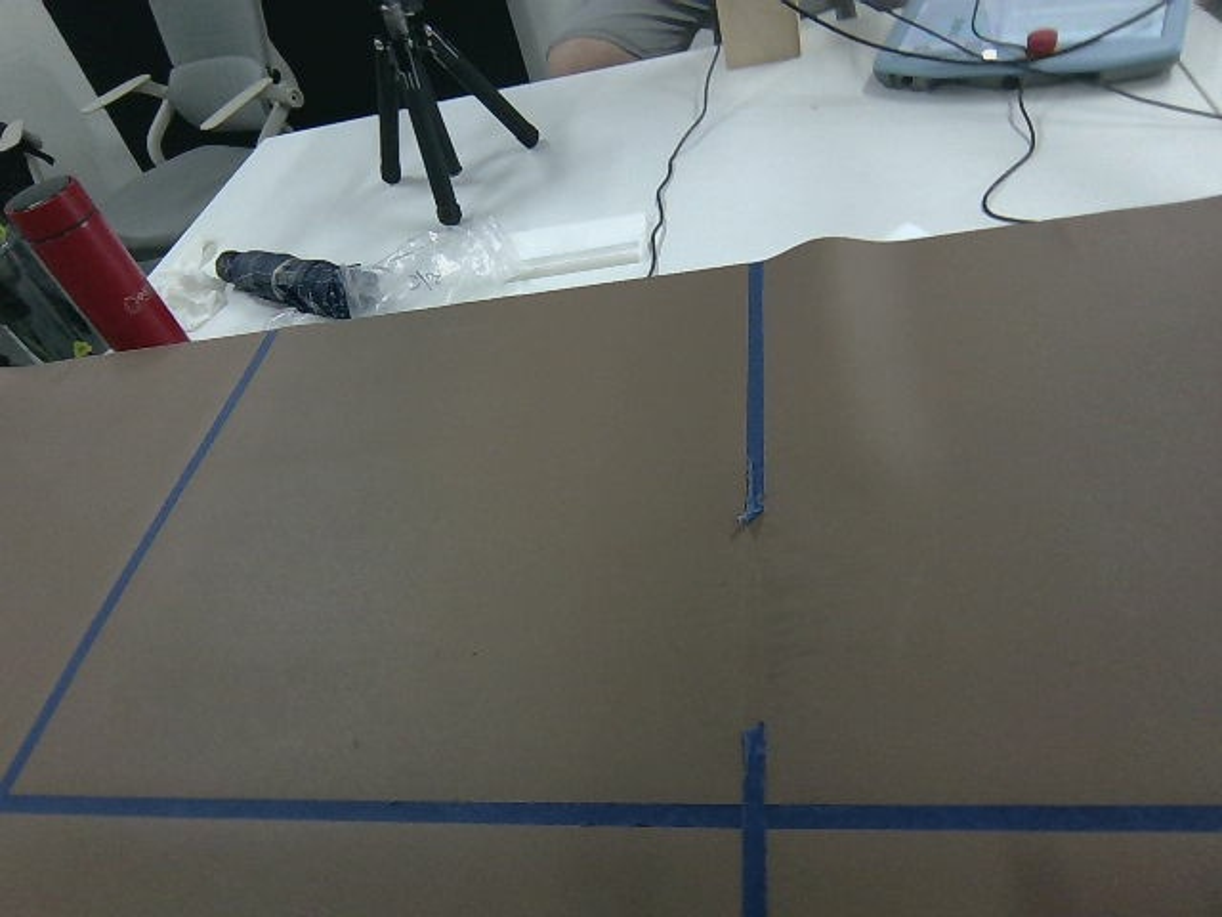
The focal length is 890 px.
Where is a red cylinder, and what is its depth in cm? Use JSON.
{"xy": [58, 218], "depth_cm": 75.7}
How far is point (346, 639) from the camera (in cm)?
48.8
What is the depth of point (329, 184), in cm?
117.7
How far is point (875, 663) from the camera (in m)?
0.400
